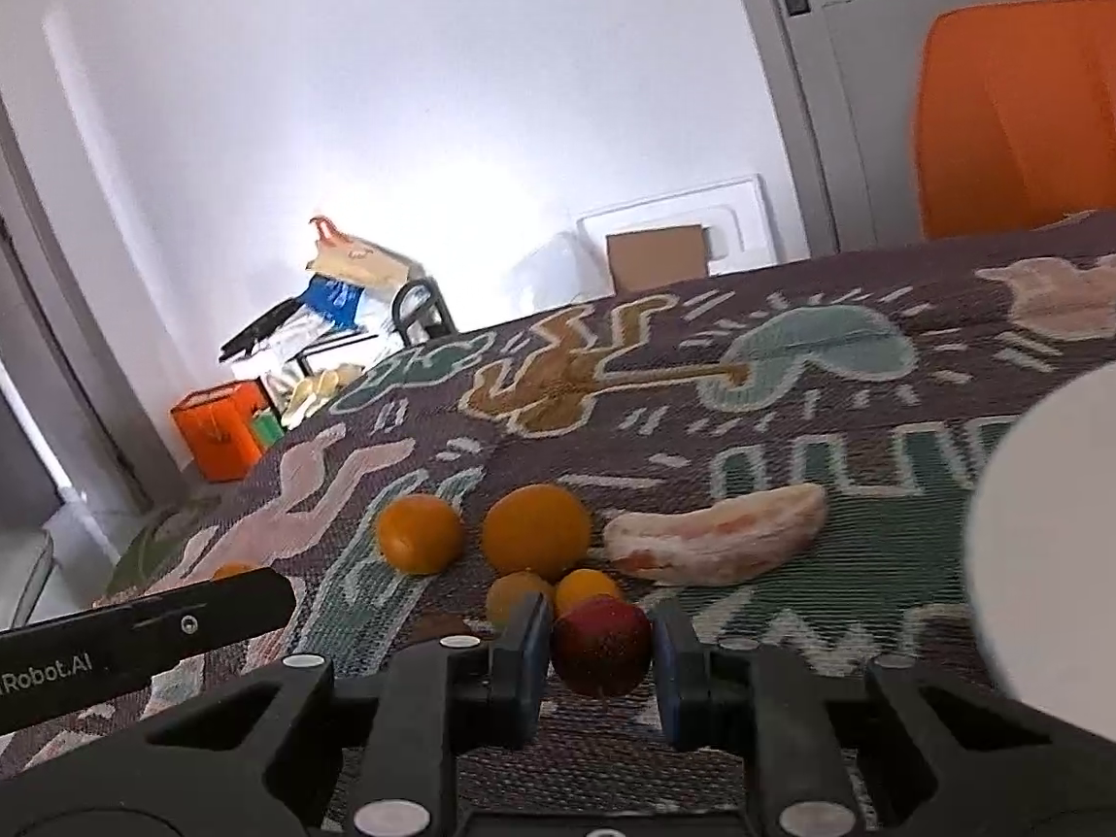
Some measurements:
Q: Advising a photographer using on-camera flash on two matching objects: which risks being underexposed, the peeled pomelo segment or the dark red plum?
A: the peeled pomelo segment
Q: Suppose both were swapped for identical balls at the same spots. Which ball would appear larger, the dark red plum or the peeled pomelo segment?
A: the dark red plum
